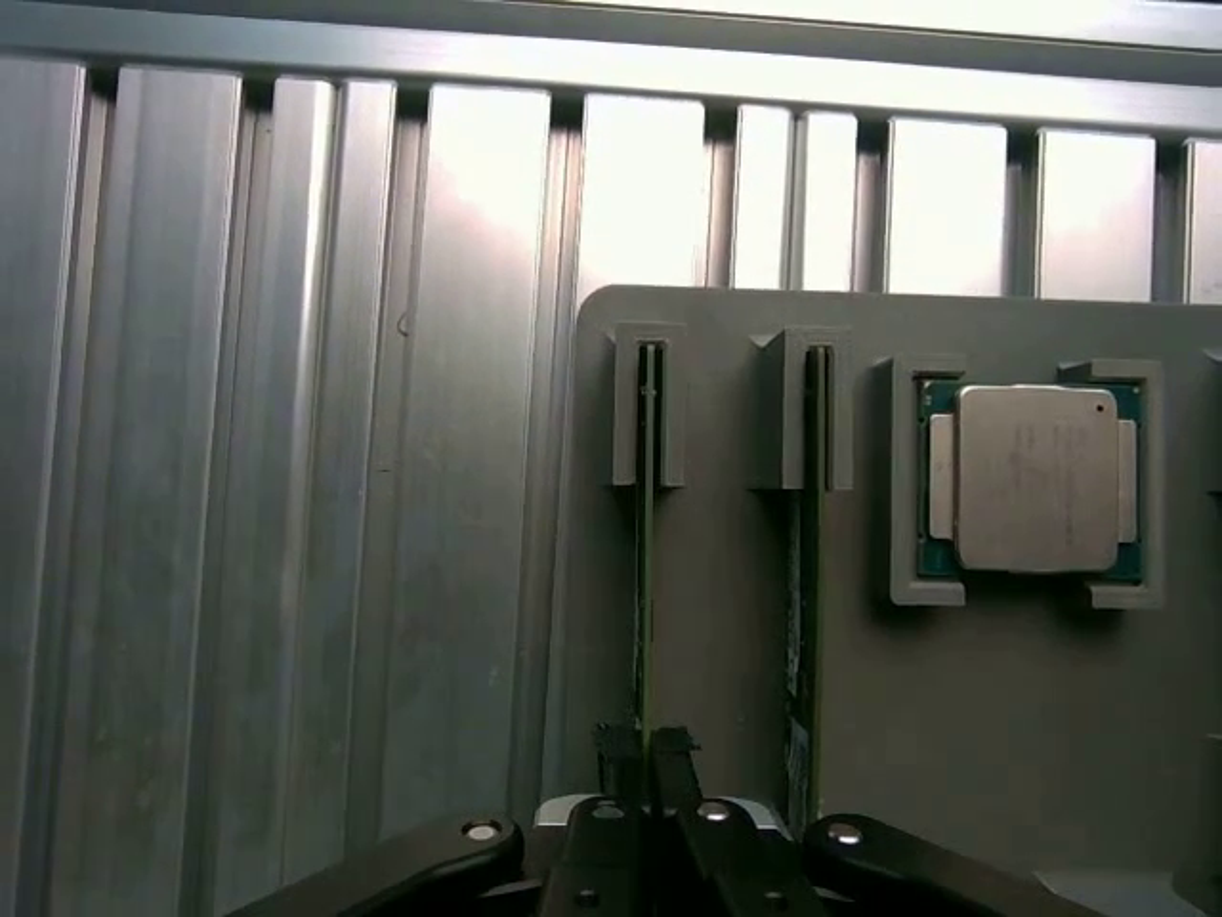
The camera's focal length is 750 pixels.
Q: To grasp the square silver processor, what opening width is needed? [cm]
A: 3.8 centimetres
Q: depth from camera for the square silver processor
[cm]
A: 17.0 centimetres
